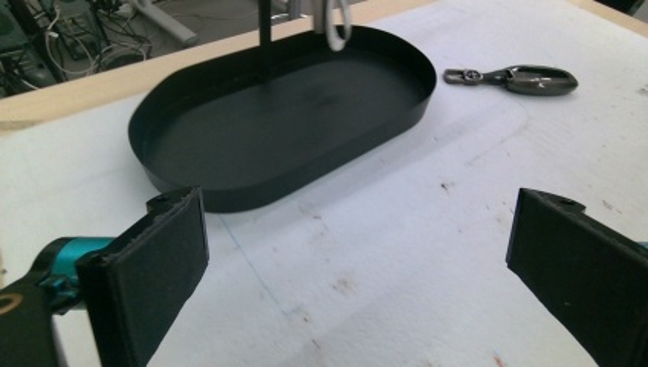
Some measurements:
Query: Locate the tray with one point. Not visible? Then just say n/a.
Result: x=252, y=144
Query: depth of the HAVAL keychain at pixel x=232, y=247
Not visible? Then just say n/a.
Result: n/a
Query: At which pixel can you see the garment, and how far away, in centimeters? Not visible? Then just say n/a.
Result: n/a
